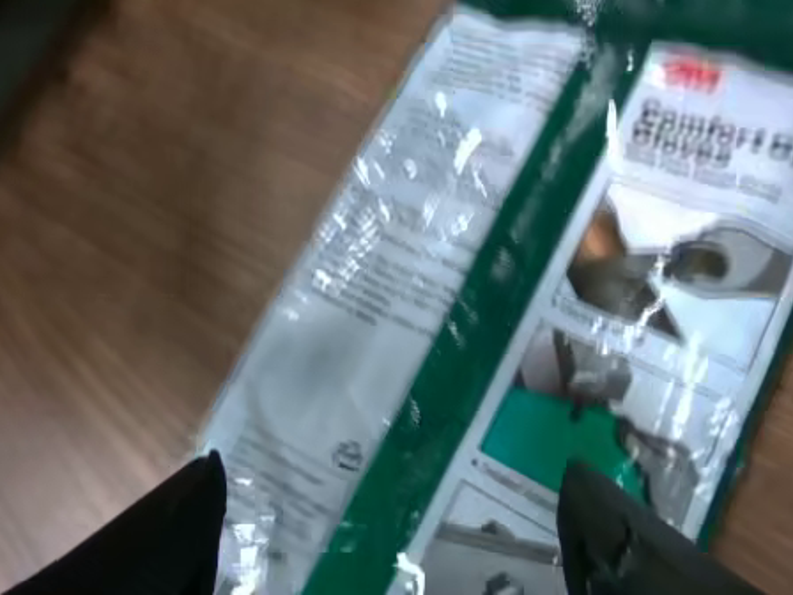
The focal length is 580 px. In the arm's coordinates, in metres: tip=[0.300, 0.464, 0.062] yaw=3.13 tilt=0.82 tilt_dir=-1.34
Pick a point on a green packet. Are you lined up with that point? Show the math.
Green packet: at (535, 314)
Spot straight below the gripper: (449, 487)
Error right in the image ≈ 0.025 m
Error up in the image ≈ 0.044 m
Image right, in the arm's axes = (cos(yaw), sin(yaw)) = (cos(3.13), sin(3.13)) = (-1.000, 0.012)
Image up, in the arm's axes = (-sin(yaw), cos(yaw)) = (-0.012, -1.000)
Move = error right × image right + error up × image up = 0.025 × (-1.000, 0.012) + 0.044 × (-0.012, -1.000) = (-0.026, -0.044) m
New position = tip + move = (0.300, 0.464) + (-0.026, -0.044) = (0.274, 0.420) m
Length of the move = √((-0.026)² + (-0.044)²) = 0.051 m
Lined up (within 0.02 m)? 0.051 ≥ 0.02, so no
